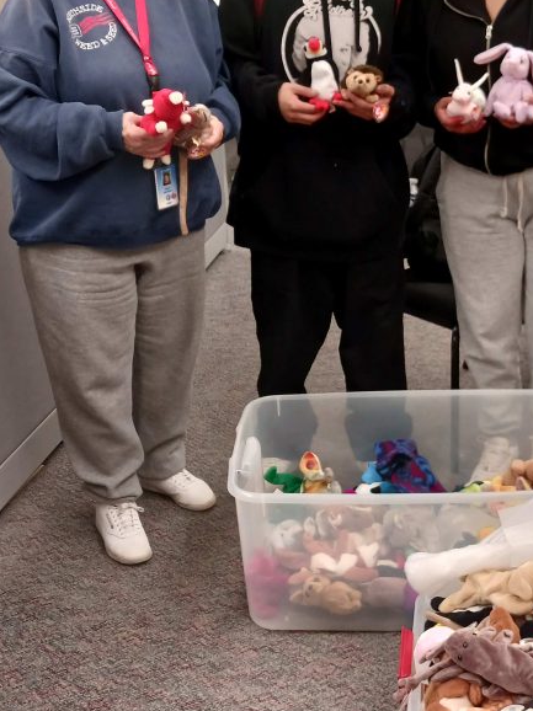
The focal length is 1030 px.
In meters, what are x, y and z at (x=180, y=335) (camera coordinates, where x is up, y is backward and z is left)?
(0.05, -2.26, 0.19)

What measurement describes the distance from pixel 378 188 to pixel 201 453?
984 mm

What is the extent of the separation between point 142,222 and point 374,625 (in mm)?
904

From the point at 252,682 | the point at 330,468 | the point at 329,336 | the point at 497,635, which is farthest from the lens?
the point at 329,336

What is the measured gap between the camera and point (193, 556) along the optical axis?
2296mm

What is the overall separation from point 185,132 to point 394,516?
819mm

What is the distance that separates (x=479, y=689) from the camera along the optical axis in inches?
56.2

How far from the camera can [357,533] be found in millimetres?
1923

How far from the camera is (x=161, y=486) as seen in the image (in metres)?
2.50

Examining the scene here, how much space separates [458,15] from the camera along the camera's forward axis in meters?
1.95

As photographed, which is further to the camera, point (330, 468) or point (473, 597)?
point (330, 468)

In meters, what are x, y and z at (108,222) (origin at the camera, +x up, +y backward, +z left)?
(0.26, -1.99, 0.30)

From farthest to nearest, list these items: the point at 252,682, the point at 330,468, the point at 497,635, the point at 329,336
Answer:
the point at 329,336 → the point at 330,468 → the point at 252,682 → the point at 497,635

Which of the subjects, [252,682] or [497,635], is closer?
[497,635]

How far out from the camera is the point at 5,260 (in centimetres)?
244

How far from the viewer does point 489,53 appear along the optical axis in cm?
187

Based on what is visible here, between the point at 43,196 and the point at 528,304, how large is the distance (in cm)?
100

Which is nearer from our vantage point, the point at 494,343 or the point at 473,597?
the point at 473,597

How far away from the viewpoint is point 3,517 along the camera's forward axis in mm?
2500

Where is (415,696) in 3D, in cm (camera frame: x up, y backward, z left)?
(-50, -152, -22)

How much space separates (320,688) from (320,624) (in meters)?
0.17

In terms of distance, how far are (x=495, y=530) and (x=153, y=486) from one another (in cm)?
102

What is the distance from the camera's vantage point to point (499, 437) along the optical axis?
214cm
